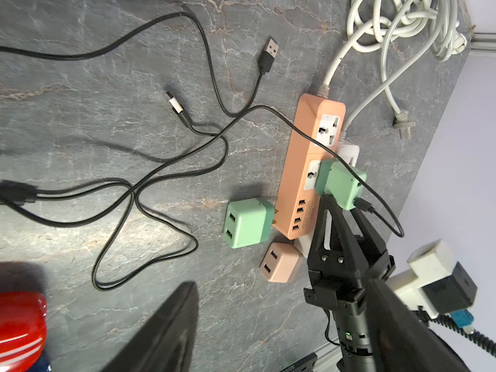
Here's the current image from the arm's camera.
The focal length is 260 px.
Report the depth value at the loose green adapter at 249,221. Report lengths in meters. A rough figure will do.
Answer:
0.26 m.
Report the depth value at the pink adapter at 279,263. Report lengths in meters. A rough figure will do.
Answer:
0.32 m.
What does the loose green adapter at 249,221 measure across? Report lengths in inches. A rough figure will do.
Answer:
About 2 in.
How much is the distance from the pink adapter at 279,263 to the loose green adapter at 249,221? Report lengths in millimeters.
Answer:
Looks like 92 mm.
